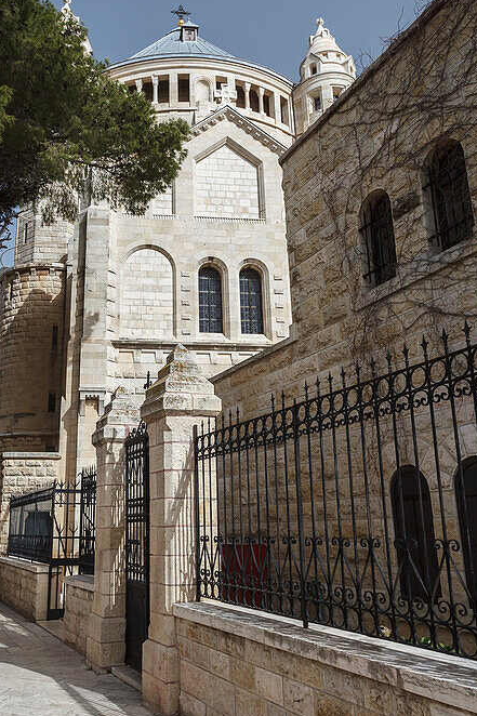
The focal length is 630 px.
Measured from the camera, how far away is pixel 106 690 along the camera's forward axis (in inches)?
252

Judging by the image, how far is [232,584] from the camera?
5352 millimetres

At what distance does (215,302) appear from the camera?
19.8m

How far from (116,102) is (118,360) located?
23.3 ft

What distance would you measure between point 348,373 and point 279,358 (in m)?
1.82

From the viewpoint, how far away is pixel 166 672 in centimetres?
557

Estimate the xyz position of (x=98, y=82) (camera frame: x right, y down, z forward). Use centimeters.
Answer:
(-333, -655, 1476)

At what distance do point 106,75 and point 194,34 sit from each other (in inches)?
1373

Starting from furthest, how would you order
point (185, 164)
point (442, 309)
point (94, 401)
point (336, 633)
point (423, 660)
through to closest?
point (185, 164)
point (94, 401)
point (442, 309)
point (336, 633)
point (423, 660)

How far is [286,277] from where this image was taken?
66.4 feet

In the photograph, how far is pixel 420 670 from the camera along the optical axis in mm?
3064

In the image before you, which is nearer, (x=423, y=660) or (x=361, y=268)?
(x=423, y=660)

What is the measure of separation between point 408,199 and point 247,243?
1311 cm

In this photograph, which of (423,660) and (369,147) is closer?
(423,660)

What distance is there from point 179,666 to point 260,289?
51.1 ft

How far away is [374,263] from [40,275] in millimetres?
18406

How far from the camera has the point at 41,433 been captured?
70.7ft

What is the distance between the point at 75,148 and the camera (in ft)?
45.1

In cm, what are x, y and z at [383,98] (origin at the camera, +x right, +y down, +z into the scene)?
(174, -314, 779)

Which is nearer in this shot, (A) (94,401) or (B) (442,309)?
(B) (442,309)

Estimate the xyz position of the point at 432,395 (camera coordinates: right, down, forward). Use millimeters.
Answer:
(1033, 200, 3494)

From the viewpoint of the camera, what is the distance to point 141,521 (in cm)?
691

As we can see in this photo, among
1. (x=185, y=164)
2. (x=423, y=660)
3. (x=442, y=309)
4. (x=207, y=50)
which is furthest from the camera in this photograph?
(x=207, y=50)
